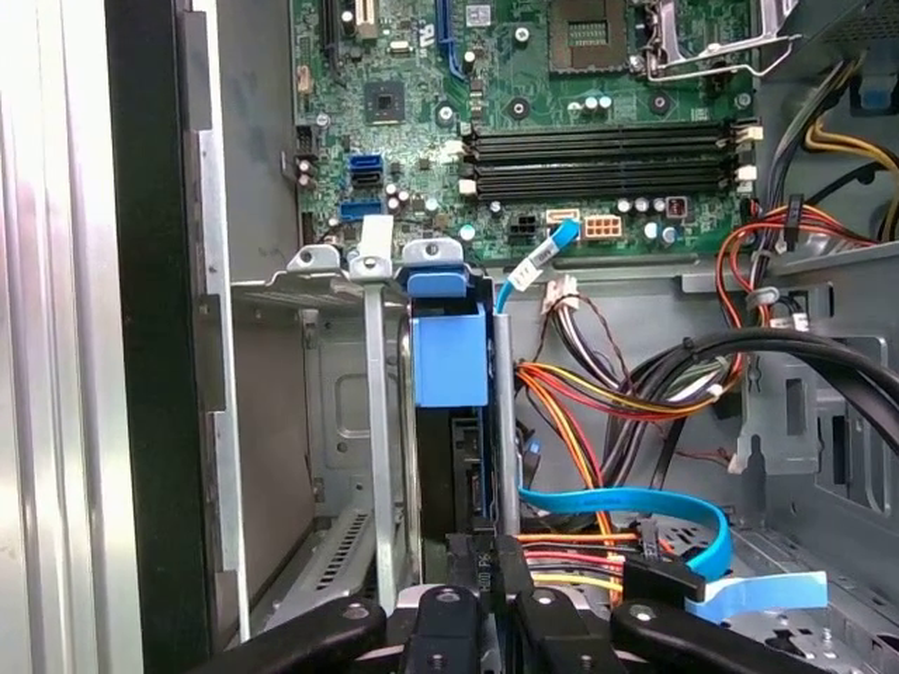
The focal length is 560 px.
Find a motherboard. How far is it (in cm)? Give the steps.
Location: (485, 122)
Edge pixels: (297, 131), (745, 131)
Apparent span = 745 - 297 = 448 px
Actual span ≈ 23.0 cm
Distance = focal length · actual span / apparent span = 560 · 23.0 / 448 = 28.8 cm
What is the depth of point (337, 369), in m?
0.316
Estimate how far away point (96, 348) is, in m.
0.323
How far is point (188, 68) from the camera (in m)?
0.148
